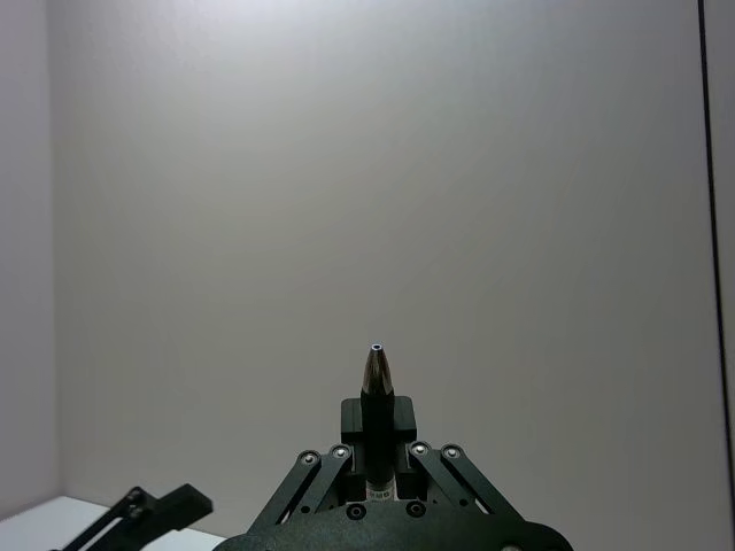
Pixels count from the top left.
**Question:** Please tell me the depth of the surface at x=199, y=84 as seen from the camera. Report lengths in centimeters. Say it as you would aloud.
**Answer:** sixty-three centimetres

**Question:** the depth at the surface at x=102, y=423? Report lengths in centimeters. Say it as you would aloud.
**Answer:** seventy-six centimetres

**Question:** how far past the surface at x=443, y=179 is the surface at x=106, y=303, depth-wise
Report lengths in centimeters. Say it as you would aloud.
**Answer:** twenty-five centimetres

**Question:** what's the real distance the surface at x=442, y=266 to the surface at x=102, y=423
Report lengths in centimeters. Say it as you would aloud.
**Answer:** sixty-five centimetres

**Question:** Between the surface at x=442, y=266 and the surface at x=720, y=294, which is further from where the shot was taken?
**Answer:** the surface at x=442, y=266

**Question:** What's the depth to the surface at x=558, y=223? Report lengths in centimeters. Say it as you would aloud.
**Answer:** forty-four centimetres

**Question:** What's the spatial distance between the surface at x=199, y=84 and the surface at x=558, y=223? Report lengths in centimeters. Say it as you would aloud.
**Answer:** fifty-one centimetres

